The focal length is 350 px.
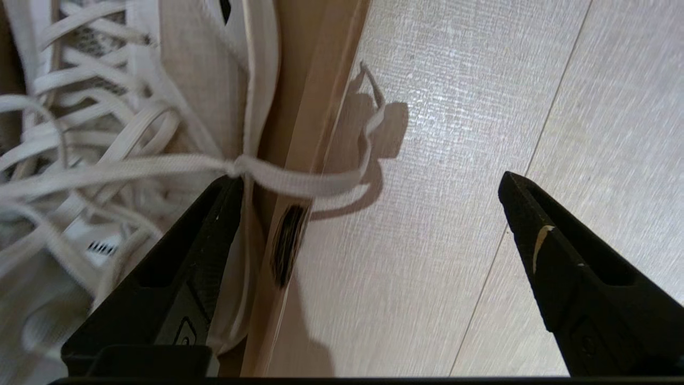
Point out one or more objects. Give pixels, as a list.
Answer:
- lace [300,182]
- shoe [192,91]
- wall [308,149]

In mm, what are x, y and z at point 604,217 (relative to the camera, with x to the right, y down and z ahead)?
(169, 15, 221)

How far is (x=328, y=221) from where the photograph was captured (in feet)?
0.721

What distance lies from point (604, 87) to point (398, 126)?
0.386 ft

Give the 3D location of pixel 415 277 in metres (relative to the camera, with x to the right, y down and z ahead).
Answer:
(0.049, 0.056, 0.234)

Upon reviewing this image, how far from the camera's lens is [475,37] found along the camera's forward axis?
0.183 m

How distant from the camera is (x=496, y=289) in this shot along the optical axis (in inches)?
9.39

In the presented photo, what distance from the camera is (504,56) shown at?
0.611ft

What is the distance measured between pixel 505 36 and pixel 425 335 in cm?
20.1

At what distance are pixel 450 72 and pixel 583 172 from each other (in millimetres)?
106

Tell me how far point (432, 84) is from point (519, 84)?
49mm

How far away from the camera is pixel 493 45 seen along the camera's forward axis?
18.4 cm

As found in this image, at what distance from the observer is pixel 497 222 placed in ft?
0.724

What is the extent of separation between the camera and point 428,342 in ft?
0.831

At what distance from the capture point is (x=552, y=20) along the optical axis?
18.0 centimetres
